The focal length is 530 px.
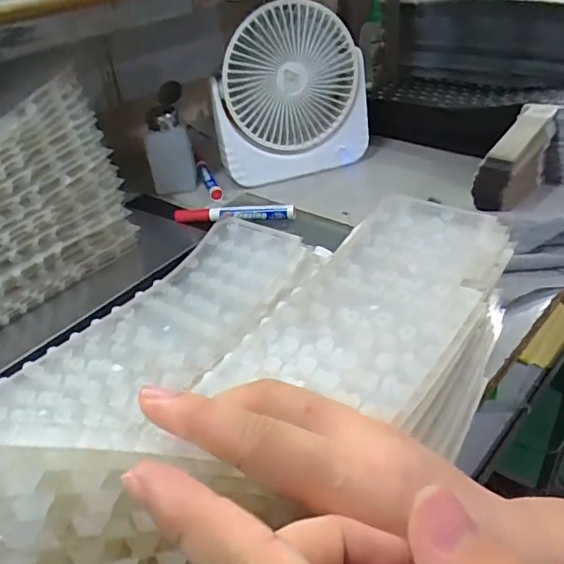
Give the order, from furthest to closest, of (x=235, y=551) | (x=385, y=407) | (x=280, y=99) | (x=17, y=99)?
1. (x=280, y=99)
2. (x=17, y=99)
3. (x=385, y=407)
4. (x=235, y=551)

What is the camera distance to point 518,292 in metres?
0.445

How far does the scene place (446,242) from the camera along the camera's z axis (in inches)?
15.65

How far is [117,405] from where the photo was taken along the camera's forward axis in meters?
0.330

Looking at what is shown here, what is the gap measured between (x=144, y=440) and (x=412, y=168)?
54.4 cm

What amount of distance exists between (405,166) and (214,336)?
0.451m

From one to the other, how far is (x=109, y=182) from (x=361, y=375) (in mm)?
374

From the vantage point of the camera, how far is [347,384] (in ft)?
0.966

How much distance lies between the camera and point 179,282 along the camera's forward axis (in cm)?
44.1

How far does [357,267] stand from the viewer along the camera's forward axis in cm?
39.4

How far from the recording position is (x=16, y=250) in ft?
1.579

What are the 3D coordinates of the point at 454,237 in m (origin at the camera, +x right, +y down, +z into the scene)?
(0.131, -0.034, 0.400)

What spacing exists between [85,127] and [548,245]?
45.6 cm

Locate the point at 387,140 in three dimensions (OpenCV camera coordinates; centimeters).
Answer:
(15.6, -20.9, 78.3)

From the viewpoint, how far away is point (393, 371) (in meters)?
0.296

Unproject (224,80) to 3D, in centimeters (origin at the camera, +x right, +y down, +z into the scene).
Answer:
(-6.7, -23.6, 62.0)

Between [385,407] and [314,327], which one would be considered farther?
[314,327]

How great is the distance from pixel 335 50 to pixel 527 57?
1.009 ft

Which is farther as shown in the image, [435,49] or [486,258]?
[435,49]

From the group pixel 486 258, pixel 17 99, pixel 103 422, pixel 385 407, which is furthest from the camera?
pixel 17 99

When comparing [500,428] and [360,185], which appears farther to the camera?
[360,185]

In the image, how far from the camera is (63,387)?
0.351m

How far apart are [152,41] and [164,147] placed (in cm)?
25.4
